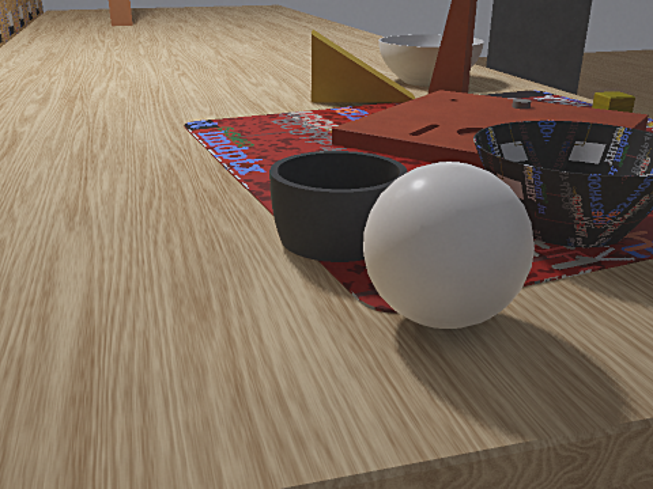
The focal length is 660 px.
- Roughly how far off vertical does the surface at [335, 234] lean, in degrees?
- Around 8°
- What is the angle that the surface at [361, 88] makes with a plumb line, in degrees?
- Around 0°
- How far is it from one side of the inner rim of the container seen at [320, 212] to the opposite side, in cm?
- Around 6.3 cm
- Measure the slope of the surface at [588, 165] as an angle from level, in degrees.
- Around 61°
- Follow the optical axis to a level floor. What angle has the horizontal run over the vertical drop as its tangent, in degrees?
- Around 66°
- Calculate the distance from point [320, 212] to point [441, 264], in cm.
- Around 9.3 cm
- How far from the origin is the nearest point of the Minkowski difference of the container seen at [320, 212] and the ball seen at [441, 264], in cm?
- Around 2.6 cm
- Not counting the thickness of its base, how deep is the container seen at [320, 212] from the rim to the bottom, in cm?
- Around 3.5 cm
